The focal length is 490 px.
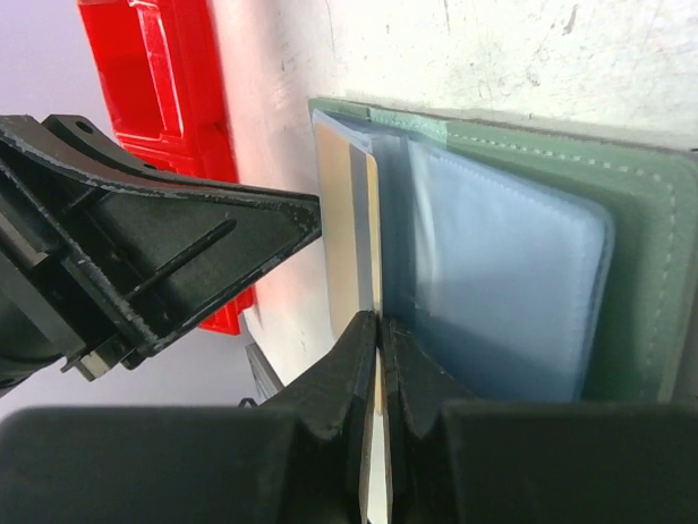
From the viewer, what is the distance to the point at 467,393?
0.084 meters

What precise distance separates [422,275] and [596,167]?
61 mm

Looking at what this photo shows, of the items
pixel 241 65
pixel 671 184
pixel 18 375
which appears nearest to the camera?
pixel 671 184

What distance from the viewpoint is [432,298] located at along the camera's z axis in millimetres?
129

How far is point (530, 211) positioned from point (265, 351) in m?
0.561

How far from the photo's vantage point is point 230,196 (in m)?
0.193

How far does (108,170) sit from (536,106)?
0.163 metres

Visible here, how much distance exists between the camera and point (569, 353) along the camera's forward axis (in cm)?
8.6

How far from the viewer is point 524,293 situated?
0.095 meters

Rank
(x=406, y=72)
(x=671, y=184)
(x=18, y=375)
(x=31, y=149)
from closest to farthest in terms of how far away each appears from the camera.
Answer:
(x=671, y=184) → (x=406, y=72) → (x=31, y=149) → (x=18, y=375)

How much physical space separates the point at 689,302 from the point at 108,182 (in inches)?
7.19

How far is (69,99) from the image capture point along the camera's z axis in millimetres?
645

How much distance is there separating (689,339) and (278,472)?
6.9cm

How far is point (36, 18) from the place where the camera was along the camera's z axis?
2.032 ft

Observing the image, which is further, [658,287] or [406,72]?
[406,72]

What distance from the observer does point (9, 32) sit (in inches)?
24.12

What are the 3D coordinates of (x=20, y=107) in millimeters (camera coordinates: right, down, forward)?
(-399, -189, 629)

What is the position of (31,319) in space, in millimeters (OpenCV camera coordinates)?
(-114, 21, 185)

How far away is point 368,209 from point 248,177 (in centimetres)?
25.3

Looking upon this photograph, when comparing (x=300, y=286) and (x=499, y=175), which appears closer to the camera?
(x=499, y=175)

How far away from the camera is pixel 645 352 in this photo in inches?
3.02

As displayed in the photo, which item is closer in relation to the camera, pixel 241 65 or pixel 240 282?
pixel 240 282

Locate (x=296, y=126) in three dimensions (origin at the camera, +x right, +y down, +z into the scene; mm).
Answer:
(-24, -63, 231)
